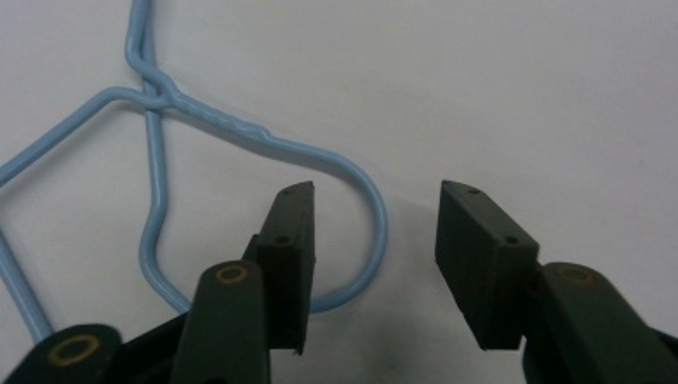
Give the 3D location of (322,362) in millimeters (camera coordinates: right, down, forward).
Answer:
(-5, 52, 114)

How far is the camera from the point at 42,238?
0.402 ft

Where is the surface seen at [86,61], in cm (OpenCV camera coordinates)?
(-9.0, -4.6, 13.4)

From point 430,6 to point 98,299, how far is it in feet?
0.490

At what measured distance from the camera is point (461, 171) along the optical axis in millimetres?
124

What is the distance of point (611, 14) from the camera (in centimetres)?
13.4

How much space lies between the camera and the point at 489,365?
4.42 inches

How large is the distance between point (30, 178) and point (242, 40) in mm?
85

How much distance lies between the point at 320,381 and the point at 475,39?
0.125 m

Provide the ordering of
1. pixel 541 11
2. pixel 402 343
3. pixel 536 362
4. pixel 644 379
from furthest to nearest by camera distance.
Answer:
pixel 541 11 → pixel 402 343 → pixel 536 362 → pixel 644 379

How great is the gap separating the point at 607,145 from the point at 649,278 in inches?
1.74

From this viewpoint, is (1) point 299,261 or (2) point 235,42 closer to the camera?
(1) point 299,261

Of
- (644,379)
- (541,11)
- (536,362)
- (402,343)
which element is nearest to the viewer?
(644,379)

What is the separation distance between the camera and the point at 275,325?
0.246ft

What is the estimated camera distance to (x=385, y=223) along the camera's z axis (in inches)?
4.70

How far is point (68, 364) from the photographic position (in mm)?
51

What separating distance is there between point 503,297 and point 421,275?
0.156 feet

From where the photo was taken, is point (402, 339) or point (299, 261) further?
point (402, 339)

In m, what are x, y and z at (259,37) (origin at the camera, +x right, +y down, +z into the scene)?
(-0.028, -0.055, 0.135)

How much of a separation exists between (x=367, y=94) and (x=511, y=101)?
4.9 cm

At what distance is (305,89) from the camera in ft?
0.429

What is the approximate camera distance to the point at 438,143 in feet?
0.413

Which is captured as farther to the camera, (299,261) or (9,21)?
(9,21)
